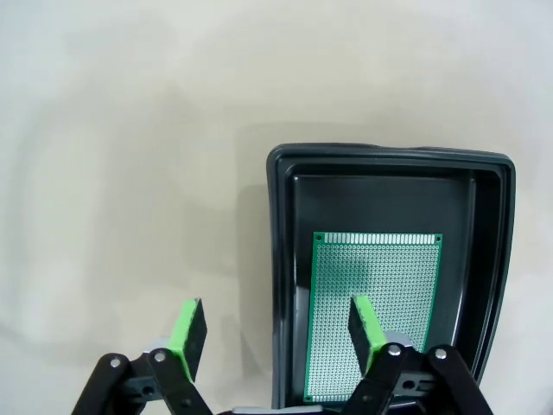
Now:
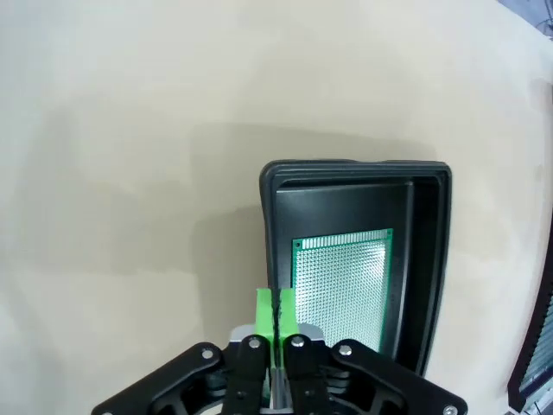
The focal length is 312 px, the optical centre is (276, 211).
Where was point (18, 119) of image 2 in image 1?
[18, 119]
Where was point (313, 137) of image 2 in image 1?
[262, 120]
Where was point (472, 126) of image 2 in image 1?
[493, 103]
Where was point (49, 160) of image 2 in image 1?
[37, 152]
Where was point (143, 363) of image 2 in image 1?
[103, 341]
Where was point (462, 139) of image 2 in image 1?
[478, 119]
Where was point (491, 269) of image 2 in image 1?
[526, 294]
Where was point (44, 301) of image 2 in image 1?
[31, 271]
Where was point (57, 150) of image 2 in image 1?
[42, 143]
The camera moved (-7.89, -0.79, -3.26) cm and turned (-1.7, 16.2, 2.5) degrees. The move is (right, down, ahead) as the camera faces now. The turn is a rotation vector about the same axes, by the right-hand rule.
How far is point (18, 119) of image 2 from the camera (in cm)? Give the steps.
In image 1: (18, 119)
Lens distortion: too large to triangulate
Depth by eye ≈ 13.9 cm
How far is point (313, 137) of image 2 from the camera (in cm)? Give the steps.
In image 1: (262, 120)
Lens distortion: small
With the camera's turn undone = (262, 120) rotated by (1.7, -16.2, -2.5) degrees = (165, 107)
Parallax in x = 165 − 313 = -148 px
Pixels from centre = 165 − 276 = -111 px
Depth = (focal length × move right − pixels from centre × move ahead) ÷ parallax = (312 × (-7.89) − (-111) × (-3.26)) ÷ (-148) = (-2461.68 − 361.86) ÷ (-148) = -2823.54 ÷ (-148) = 19.1 cm
